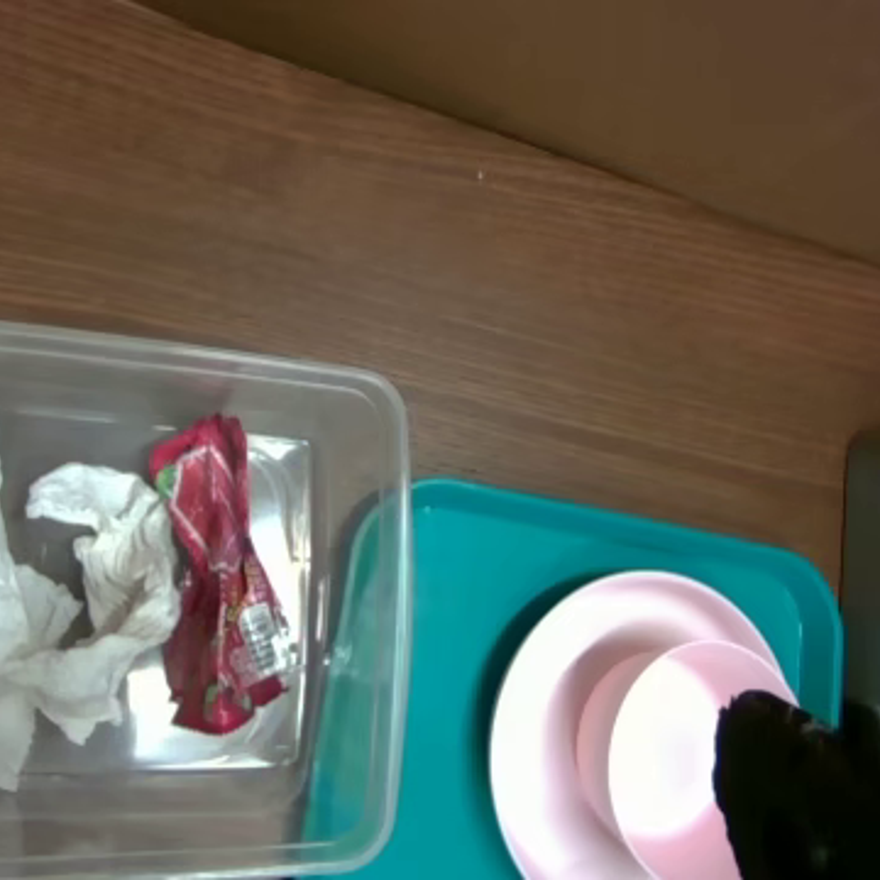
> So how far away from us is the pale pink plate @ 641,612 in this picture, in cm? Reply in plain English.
The pale pink plate @ 641,612 sits about 42.9 cm away.
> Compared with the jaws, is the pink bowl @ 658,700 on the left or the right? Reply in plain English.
Right for the pink bowl @ 658,700.
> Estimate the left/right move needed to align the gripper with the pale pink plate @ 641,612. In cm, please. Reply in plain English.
My estimate is 16.2 cm to the right.
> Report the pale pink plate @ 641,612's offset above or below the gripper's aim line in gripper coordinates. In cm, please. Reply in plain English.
The TCP, moving up or down in the gripper frame to center on the pale pink plate @ 641,612, needs to go 19.9 cm down.
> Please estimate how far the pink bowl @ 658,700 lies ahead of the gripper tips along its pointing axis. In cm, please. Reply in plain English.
Something like 22.2 cm.
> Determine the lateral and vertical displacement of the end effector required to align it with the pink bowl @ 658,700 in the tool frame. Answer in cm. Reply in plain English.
Aligning the claw with the pink bowl @ 658,700 in the gripper frame takes 15.5 cm to the right and 21.2 cm down.
